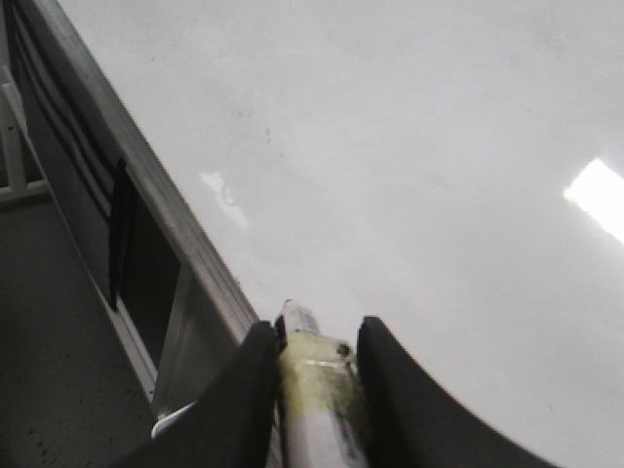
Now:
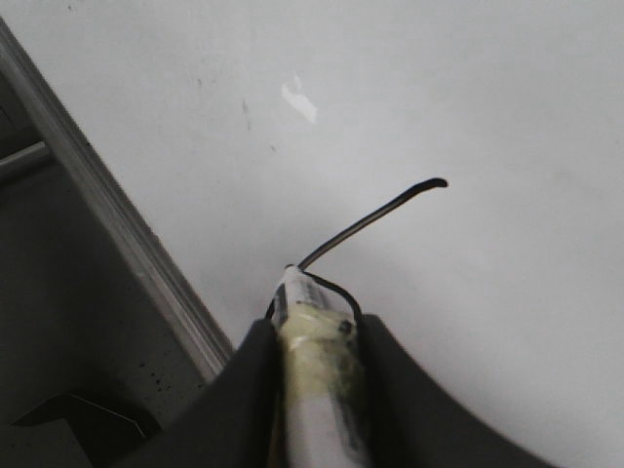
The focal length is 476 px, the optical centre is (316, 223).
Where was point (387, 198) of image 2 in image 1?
[349, 188]
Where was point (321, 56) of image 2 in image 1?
[320, 108]
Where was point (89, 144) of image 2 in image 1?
[149, 143]
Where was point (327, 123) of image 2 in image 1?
[318, 144]
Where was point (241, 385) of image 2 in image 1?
on the gripper
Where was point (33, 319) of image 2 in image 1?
out of view
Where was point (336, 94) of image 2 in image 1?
[327, 129]
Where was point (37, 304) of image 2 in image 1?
out of view
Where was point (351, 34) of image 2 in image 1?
[339, 99]
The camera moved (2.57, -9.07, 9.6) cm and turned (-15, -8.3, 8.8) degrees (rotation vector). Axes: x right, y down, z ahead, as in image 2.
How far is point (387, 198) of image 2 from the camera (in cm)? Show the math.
Same point in image 1: (349, 188)
Lens distortion: small
With the camera's turn undone = (349, 188) rotated by (15, 8.3, -8.8) degrees = (407, 45)
Disparity in y = 45 − 198 = -153 px
Pixels from centre = 45 − 223 = -178 px
Depth = (focal length × move down − pixels from centre × move ahead) ÷ disparity = (476 × (-9.07) − (-178) × 9.6) ÷ (-153) = (-4317.32 − (-1708.8)) ÷ (-153) = -2608.52 ÷ (-153) = 17.0 cm
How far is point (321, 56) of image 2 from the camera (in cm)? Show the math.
Same point in image 1: (320, 108)
Lens distortion: small
With the camera's turn undone = (320, 108) rotated by (15, 8.3, -8.8) degrees = (364, -43)
Disparity in y = -43 − 56 = -99 px
Pixels from centre = -43 − 223 = -266 px
Depth = (focal length × move down − pixels from centre × move ahead) ÷ disparity = (476 × (-9.07) − (-266) × 9.6) ÷ (-99) = (-4317.32 − (-2553.6)) ÷ (-99) = -1763.72 ÷ (-99) = 17.8 cm
